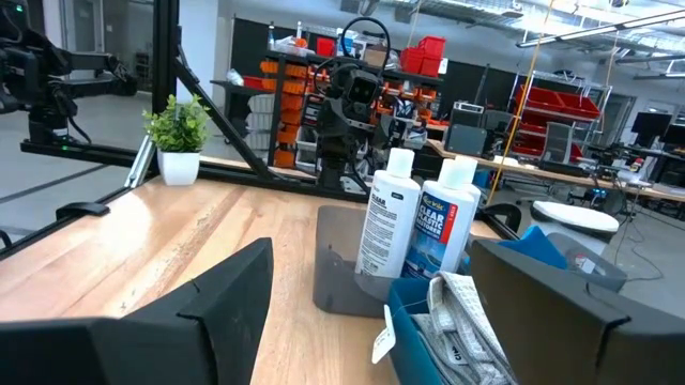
The off-center distance of the white cap near (x=400, y=160) from the gripper centerline is 5 cm to the right.
The gripper's remaining advance to be level with the white cap near (x=400, y=160) is 27 cm.
